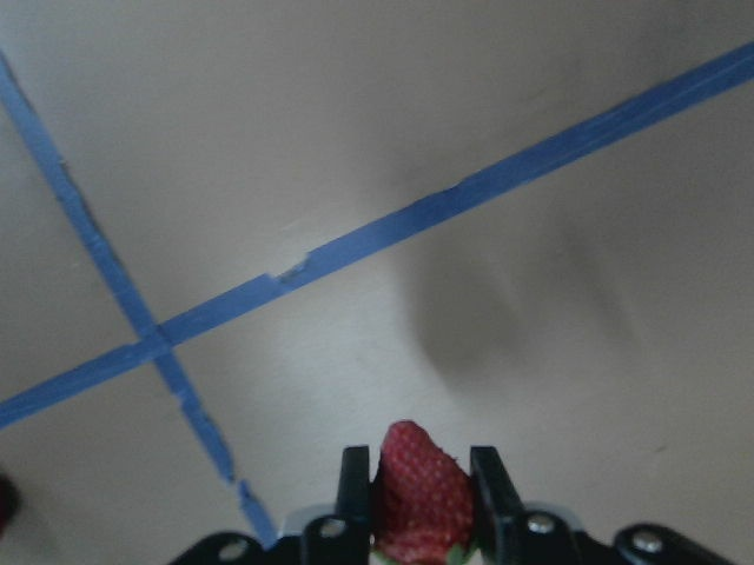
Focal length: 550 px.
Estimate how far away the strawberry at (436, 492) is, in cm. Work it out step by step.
Actual span ≈ 2.5 cm
Opposite edges: (374, 492), (471, 492)
Apparent span = 471 - 374 = 97 px
Distance = focal length · actual span / apparent span = 550 · 2.5 / 97 = 14.2 cm
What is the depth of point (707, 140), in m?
0.17
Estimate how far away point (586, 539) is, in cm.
11.6
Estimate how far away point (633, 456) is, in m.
0.19
